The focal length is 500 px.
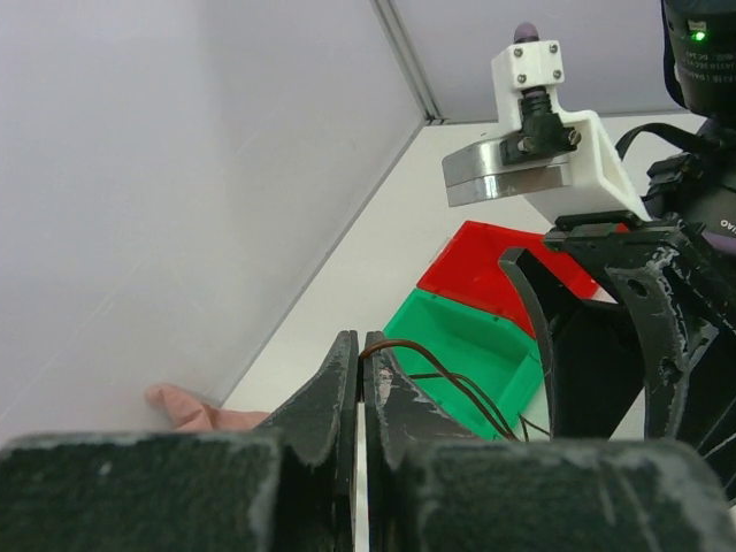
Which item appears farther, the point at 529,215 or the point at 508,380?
the point at 529,215

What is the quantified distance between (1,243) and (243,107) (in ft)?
1.22

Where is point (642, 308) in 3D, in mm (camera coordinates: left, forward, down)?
(-95, 171, 11)

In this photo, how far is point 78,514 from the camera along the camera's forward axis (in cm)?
3.0

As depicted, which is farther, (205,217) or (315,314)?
(315,314)

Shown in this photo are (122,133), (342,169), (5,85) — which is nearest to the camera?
(5,85)

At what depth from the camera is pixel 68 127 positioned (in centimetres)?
59.4

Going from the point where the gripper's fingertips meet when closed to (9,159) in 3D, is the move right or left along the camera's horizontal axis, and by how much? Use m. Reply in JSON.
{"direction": "left", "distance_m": 0.403}

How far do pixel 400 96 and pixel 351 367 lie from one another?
980mm

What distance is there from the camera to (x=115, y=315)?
0.66 meters

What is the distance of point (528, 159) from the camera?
18.0 cm

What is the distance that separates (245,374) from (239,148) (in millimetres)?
355

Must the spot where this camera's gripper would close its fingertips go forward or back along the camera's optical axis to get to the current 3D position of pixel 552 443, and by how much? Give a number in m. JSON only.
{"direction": "back", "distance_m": 0.116}

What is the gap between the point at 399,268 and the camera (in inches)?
30.86

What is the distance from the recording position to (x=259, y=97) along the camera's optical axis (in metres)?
0.77

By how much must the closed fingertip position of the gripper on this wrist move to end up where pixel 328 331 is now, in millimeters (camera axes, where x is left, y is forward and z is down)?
(60, 618, 67)

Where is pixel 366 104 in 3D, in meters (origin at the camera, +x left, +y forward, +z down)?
(0.004, 0.943, -0.327)

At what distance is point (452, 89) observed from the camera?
100.3 centimetres

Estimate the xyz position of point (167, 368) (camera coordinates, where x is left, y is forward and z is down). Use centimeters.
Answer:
(29.5, 72.7, 13.6)

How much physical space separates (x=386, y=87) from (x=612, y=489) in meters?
1.02

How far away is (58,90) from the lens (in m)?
0.58

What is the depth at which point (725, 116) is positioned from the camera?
0.20 meters

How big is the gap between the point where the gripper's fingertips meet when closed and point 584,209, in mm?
115

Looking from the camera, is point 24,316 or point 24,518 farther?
point 24,316

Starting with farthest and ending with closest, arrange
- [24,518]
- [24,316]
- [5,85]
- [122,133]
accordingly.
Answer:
[122,133], [24,316], [5,85], [24,518]

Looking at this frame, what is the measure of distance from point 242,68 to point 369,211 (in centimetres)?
32.1

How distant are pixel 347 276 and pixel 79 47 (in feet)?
1.57
